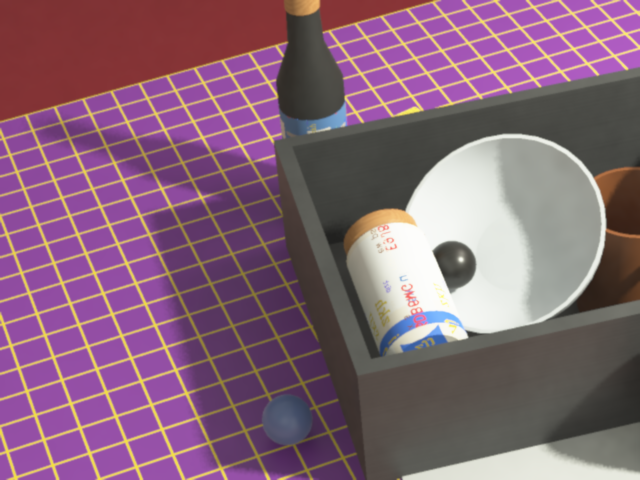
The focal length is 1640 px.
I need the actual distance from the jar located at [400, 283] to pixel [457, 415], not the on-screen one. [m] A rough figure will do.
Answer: 0.1 meters
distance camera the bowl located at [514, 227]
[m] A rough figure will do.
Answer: 1.3 meters
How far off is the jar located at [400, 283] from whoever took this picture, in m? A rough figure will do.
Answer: 1.2 meters
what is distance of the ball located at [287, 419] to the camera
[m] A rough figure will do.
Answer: 1.3 meters
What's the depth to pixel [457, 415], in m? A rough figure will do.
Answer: 1.2 meters
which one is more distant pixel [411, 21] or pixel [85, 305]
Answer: pixel [411, 21]
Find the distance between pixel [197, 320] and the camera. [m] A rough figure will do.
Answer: 1.4 meters
